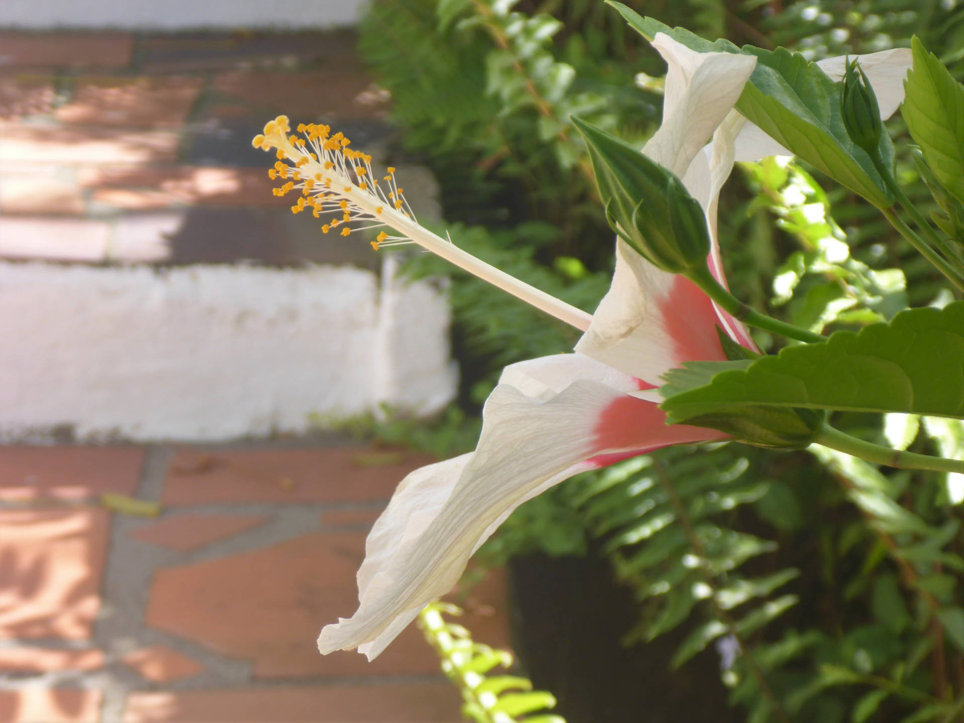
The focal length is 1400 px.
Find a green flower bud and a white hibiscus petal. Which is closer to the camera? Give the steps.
Green flower bud: pixel (647, 204), depth ≈ 19.6 cm
White hibiscus petal: pixel (492, 488), depth ≈ 21.7 cm
Comparison: 19.6 < 21.7
Closer to the camera: green flower bud
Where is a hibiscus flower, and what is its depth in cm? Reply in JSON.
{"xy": [563, 385], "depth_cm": 23.9}
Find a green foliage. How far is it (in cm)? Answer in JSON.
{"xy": [795, 111], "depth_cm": 21.2}
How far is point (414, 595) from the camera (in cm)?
22.1
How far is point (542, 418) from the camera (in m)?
0.22
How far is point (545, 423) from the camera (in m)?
0.22
